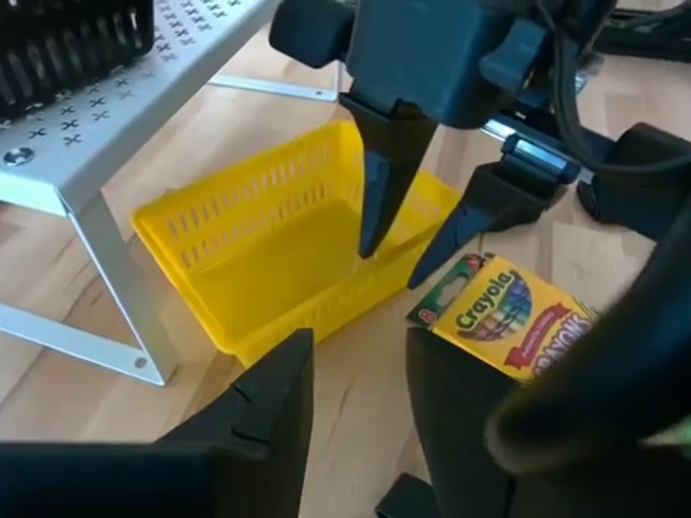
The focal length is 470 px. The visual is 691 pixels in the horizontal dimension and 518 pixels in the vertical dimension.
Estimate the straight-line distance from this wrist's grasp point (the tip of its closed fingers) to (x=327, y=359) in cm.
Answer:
14.5

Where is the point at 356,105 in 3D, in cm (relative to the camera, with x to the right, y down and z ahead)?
(0.4, -6.1, 18.7)

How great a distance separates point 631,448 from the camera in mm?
44

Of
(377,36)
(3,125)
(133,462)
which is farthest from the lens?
(3,125)

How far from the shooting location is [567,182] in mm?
172

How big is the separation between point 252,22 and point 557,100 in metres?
0.154

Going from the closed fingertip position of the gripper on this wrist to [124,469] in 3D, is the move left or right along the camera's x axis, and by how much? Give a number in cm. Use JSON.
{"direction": "left", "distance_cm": 2.0}

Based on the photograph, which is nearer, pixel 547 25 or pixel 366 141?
pixel 547 25

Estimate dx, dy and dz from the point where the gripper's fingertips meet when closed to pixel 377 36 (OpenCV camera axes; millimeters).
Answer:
(5, -84, 26)

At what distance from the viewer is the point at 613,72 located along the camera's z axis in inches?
18.39

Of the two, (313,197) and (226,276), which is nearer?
(226,276)

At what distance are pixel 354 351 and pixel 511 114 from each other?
0.464 ft

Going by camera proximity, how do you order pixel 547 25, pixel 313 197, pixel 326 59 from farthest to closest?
pixel 313 197 > pixel 326 59 > pixel 547 25

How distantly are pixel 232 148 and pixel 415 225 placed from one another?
0.176 meters

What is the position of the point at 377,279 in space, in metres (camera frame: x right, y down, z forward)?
(0.017, 0.011, 0.251)

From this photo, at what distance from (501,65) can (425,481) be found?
6.88 inches

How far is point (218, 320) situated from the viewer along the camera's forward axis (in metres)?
0.267

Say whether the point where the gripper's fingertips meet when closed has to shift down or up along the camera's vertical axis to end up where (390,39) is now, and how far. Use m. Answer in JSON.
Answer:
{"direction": "up", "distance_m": 0.083}

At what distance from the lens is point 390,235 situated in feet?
1.000

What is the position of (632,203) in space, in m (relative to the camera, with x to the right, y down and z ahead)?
(0.087, -0.017, 0.145)

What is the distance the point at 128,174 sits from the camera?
13.98 inches

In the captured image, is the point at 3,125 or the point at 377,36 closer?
the point at 377,36

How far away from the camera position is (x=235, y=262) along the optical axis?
297 millimetres

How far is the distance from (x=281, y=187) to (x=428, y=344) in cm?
22.6

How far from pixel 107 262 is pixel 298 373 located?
4.77 inches

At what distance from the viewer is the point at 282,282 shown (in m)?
0.287

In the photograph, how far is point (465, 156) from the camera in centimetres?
37.6
